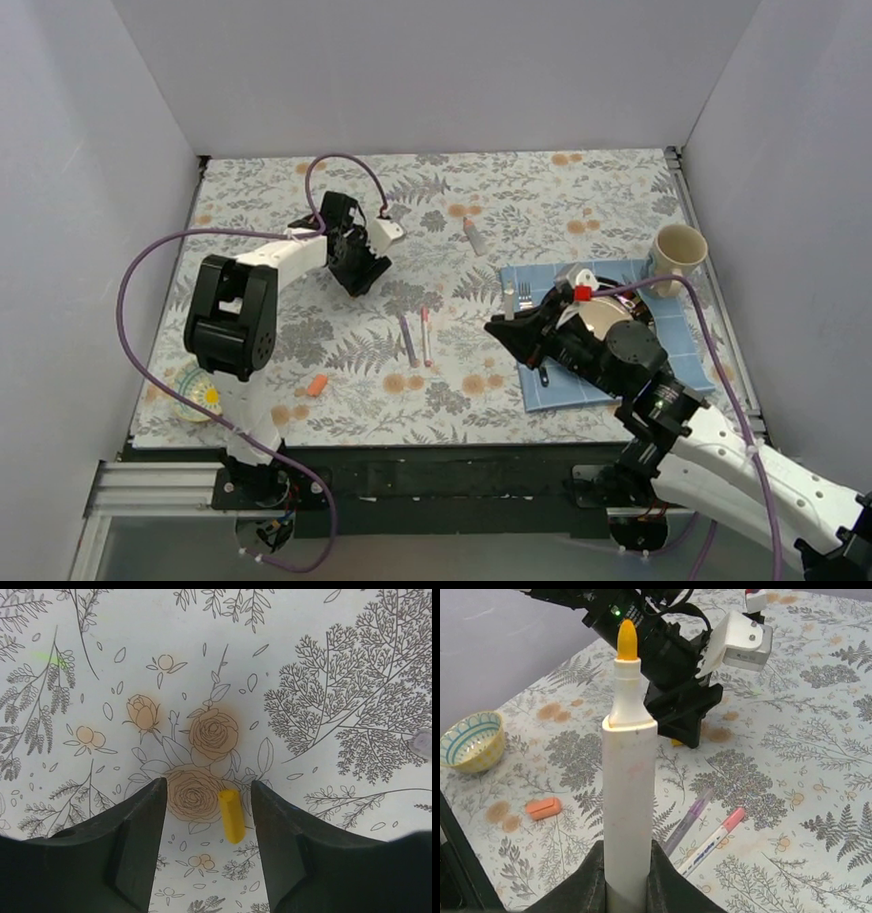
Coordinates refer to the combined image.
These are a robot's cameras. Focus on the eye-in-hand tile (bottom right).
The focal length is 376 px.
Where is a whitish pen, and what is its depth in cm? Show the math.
Location: (629, 806)
Edges: (603, 802), (653, 802)
Size in the image = 653 − 603 = 50 px
True size ≈ 1.3 cm
Depth = focal length × true size ÷ size in the image = 376 × 1.3 ÷ 50 = 9.8 cm
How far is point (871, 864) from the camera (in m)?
0.342
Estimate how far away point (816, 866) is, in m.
0.356
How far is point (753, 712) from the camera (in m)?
0.510
